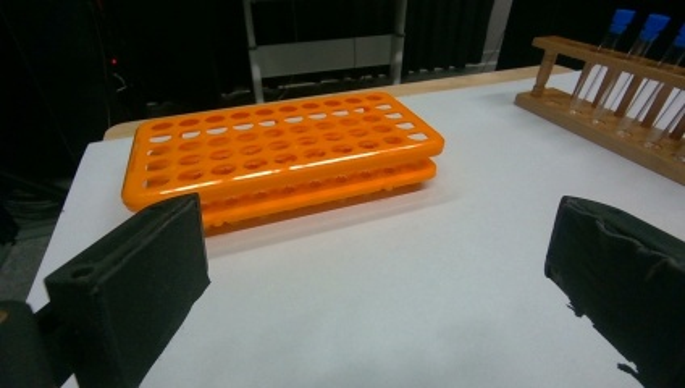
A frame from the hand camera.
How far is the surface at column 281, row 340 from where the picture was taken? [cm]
It's 19.7 cm away.
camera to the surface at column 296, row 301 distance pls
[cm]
The surface at column 296, row 301 sits about 21.8 cm away.
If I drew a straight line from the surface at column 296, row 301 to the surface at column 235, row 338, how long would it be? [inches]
I'd say 1.6 in.
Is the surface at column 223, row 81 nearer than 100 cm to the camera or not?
No.
